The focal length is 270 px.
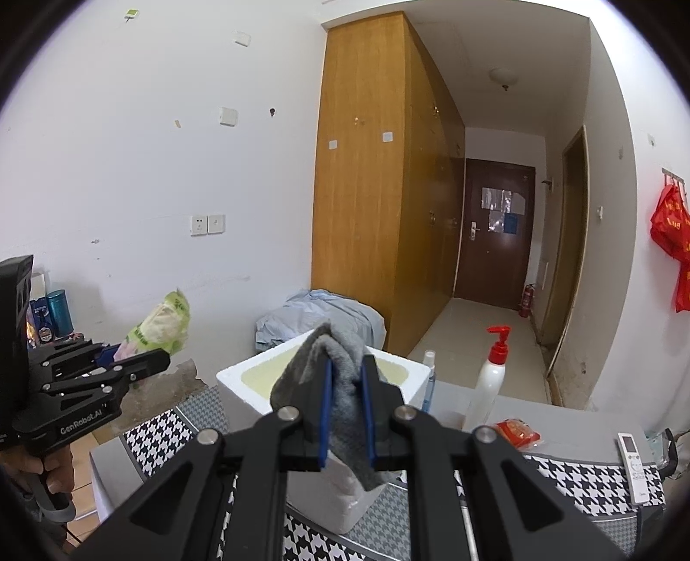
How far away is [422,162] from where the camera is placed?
5.196 feet

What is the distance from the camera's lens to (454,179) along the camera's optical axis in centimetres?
266.3

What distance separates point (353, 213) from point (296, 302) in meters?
0.630

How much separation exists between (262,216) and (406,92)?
107.6 cm

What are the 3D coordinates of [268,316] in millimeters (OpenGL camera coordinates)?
(-423, -197, -1414)

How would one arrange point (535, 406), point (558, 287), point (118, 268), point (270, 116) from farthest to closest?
1. point (558, 287)
2. point (270, 116)
3. point (118, 268)
4. point (535, 406)

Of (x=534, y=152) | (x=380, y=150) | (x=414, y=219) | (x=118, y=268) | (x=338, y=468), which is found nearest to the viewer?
(x=338, y=468)

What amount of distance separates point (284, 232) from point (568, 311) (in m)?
2.610

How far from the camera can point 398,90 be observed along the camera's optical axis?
1206 mm

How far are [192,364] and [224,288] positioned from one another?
410 millimetres

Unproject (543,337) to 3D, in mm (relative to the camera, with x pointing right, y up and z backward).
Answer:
(2065, -568, -2146)

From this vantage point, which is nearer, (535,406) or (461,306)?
(535,406)

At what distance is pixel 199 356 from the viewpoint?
1.113 metres

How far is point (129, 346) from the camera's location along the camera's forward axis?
0.144m

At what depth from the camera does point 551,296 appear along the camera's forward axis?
210.1 centimetres

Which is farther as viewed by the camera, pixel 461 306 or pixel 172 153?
pixel 461 306

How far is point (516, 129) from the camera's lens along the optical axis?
8.735 ft

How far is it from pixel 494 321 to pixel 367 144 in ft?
8.390

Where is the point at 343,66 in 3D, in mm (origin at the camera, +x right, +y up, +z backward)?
(-9, 1410, -1326)

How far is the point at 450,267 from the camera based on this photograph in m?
3.133

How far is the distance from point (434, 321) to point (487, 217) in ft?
5.649

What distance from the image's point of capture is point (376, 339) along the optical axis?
1448mm
